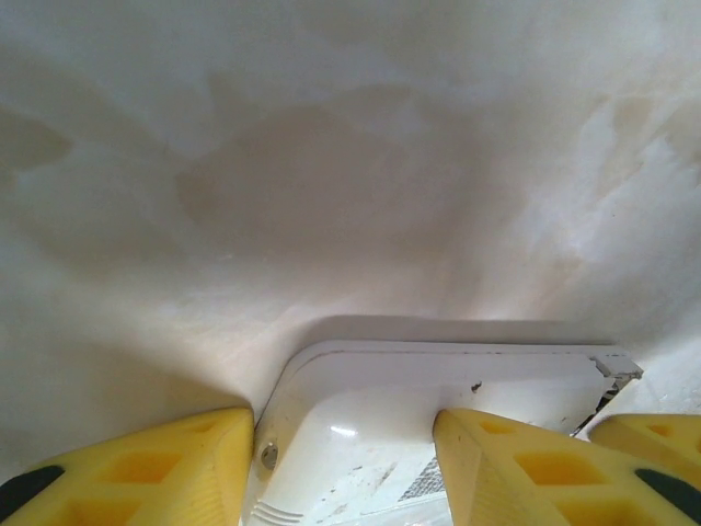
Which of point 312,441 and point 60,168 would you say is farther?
point 312,441

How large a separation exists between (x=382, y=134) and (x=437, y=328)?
52mm

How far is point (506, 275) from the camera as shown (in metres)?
0.096

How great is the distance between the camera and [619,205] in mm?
96

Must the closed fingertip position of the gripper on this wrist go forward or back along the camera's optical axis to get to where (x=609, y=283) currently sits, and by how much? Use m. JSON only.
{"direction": "forward", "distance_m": 0.025}

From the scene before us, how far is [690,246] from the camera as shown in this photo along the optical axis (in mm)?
123

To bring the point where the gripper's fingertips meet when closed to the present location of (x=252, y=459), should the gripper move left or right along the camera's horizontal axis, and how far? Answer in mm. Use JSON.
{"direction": "left", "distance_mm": 20}

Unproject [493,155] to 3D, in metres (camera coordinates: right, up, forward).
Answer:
(0.025, 0.019, 0.072)

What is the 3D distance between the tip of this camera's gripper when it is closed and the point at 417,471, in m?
0.023

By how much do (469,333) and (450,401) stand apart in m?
0.019

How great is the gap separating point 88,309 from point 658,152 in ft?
0.361

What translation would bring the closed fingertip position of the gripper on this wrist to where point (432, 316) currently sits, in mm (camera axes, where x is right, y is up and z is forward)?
(19, 23, 1)

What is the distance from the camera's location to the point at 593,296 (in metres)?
0.120

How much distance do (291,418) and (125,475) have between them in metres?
0.029

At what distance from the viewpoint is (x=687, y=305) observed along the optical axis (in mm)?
154

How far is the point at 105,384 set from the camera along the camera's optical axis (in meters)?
0.070

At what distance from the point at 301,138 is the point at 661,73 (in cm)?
6.6

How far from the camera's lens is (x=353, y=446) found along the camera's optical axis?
0.270 feet

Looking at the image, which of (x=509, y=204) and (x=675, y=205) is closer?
(x=509, y=204)

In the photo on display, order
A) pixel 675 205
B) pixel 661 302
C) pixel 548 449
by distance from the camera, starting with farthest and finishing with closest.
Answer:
1. pixel 661 302
2. pixel 675 205
3. pixel 548 449

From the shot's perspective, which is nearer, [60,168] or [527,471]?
[60,168]

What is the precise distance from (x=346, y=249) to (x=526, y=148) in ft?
0.116

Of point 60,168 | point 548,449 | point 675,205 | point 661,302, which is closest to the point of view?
point 60,168

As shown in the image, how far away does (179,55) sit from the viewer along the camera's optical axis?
0.045 meters

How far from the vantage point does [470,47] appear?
5.8 centimetres

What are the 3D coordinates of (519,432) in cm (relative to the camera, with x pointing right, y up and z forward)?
(3.1, -2.9, 7.6)

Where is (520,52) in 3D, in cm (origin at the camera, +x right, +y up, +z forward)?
(2.5, 3.1, 6.1)
